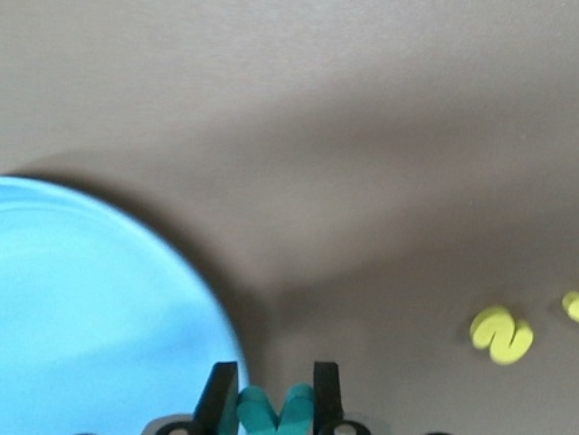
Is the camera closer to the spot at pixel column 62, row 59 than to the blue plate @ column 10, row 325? yep
